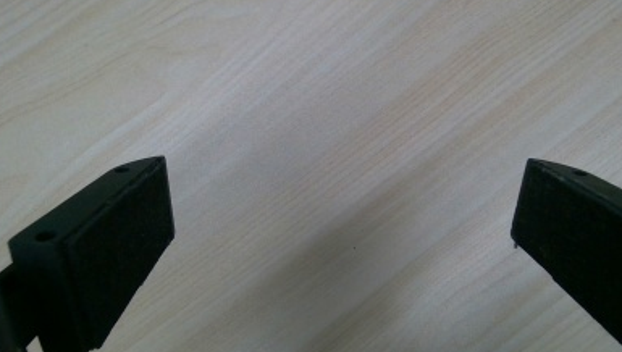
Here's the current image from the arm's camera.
Relative to the camera, point x=571, y=142 sits at a depth of 14.5 cm.
Looking through the camera, point x=254, y=146 is about 15.4 cm away.
The range from the camera to point x=529, y=31 is 15.2 cm.
